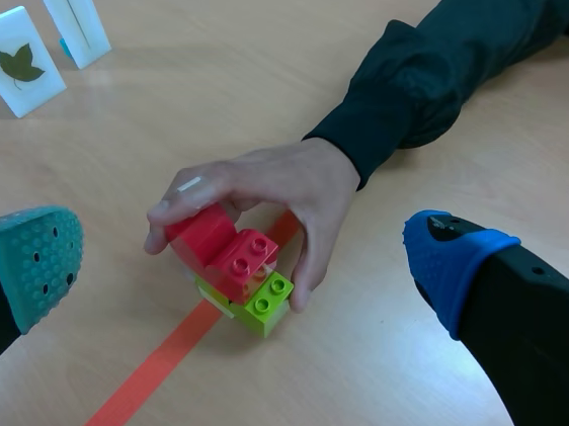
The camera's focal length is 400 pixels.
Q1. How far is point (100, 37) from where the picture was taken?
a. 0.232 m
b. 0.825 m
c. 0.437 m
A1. c. 0.437 m

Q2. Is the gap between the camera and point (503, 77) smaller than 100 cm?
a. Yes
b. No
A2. a. Yes

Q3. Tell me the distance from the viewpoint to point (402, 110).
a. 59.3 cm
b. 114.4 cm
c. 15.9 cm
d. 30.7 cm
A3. d. 30.7 cm

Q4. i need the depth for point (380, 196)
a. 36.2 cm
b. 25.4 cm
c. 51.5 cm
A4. a. 36.2 cm

